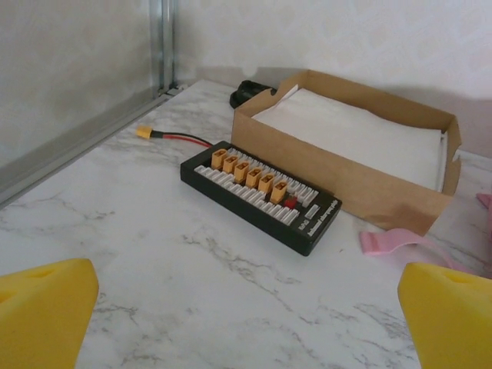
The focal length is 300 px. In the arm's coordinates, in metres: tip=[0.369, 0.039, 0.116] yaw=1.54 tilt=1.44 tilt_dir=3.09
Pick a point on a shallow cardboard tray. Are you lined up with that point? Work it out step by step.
Shallow cardboard tray: pixel (338, 181)
Going straight down, the gripper lands: below the picture
Error right in the picture ≈ 0.096 m
Error up in the picture ≈ 0.168 m
Picture right, in the arm's axes = (cos(yaw), sin(yaw)) = (cos(1.54), sin(1.54)) = (0.031, 1.000)
Picture up, in the arm's axes = (-sin(yaw), cos(yaw)) = (-1.000, 0.031)
Move = error right × picture right + error up × picture up = 0.096 × (0.031, 1.000) + 0.168 × (-1.000, 0.031) = (-0.165, 0.101) m
New position = tip + move = (0.369, 0.039) + (-0.165, 0.101) = (0.204, 0.140) m
Length of the move = √((-0.165)² + 0.101²) = 0.193 m
Lined up (within 0.02 m)? 0.193 ≥ 0.02, so no
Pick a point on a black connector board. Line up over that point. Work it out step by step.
Black connector board: pixel (261, 196)
Going straight down, the gripper lands: below the picture
Error right in the picture ≈ 0.025 m
Error up in the picture ≈ 0.151 m
Picture right, in the arm's axes = (cos(yaw), sin(yaw)) = (cos(1.54), sin(1.54)) = (0.031, 1.000)
Picture up, in the arm's axes = (-sin(yaw), cos(yaw)) = (-1.000, 0.031)
Move = error right × picture right + error up × picture up = 0.025 × (0.031, 1.000) + 0.151 × (-1.000, 0.031) = (-0.150, 0.030) m
New position = tip + move = (0.369, 0.039) + (-0.150, 0.030) = (0.219, 0.069) m
Length of the move = √((-0.150)² + 0.030²) = 0.153 m
Lined up already (within 0.02 m)? 0.153 ≥ 0.02, so no
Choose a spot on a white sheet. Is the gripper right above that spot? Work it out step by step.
White sheet: pixel (354, 134)
Going straight down, the gripper lands: below the picture
Error right in the picture ≈ 0.131 m
Error up in the picture ≈ 0.252 m
Picture right, in the arm's axes = (cos(yaw), sin(yaw)) = (cos(1.54), sin(1.54)) = (0.031, 1.000)
Picture up, in the arm's axes = (-sin(yaw), cos(yaw)) = (-1.000, 0.031)
Move = error right × picture right + error up × picture up = 0.131 × (0.031, 1.000) + 0.252 × (-1.000, 0.031) = (-0.248, 0.139) m
New position = tip + move = (0.369, 0.039) + (-0.248, 0.139) = (0.121, 0.178) m
Length of the move = √((-0.248)² + 0.139²) = 0.284 m
Lined up (within 0.02 m)? 0.284 ≥ 0.02, so no
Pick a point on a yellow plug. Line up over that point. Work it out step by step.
Yellow plug: pixel (144, 133)
Going straight down, the gripper lands: below the picture
Error right in the picture ≈ -0.108 m
Error up in the picture ≈ 0.255 m
Picture right, in the arm's axes = (cos(yaw), sin(yaw)) = (cos(1.54), sin(1.54)) = (0.031, 1.000)
Picture up, in the arm's axes = (-sin(yaw), cos(yaw)) = (-1.000, 0.031)
Move = error right × picture right + error up × picture up = -0.108 × (0.031, 1.000) + 0.255 × (-1.000, 0.031) = (-0.258, -0.100) m
New position = tip + move = (0.369, 0.039) + (-0.258, -0.100) = (0.111, -0.061) m
Length of the move = √((-0.258)² + (-0.100)²) = 0.277 m
Lined up already (within 0.02 m)? 0.277 ≥ 0.02, so no
